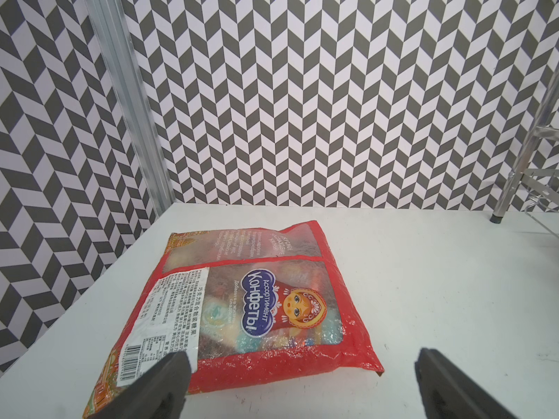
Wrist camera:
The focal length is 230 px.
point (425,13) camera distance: 34.9 centimeters.
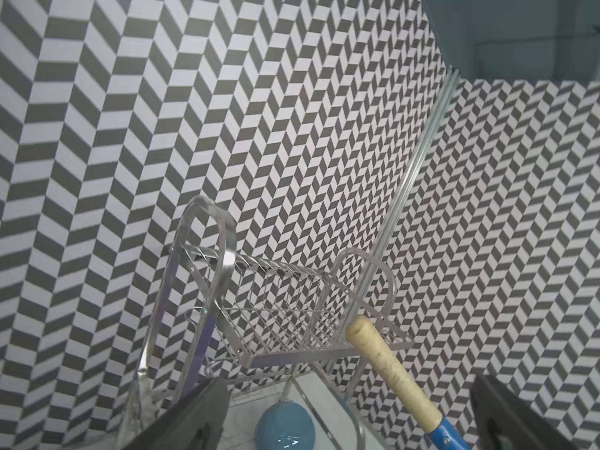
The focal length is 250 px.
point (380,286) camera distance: 76.7 centimeters.
